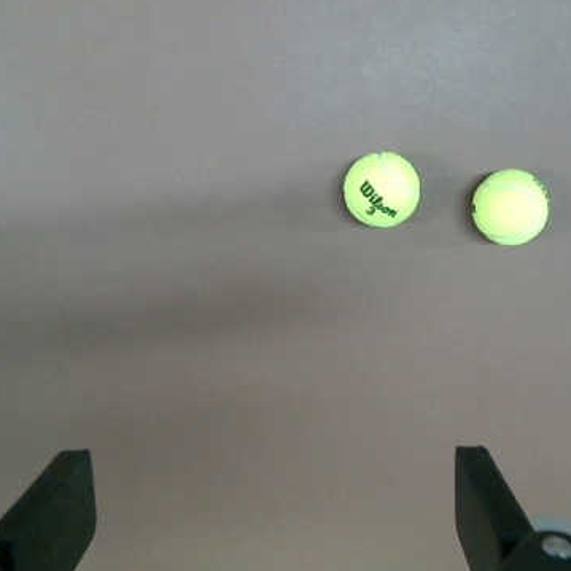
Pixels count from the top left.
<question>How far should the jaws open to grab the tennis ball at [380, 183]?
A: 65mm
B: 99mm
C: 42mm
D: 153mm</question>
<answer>A</answer>
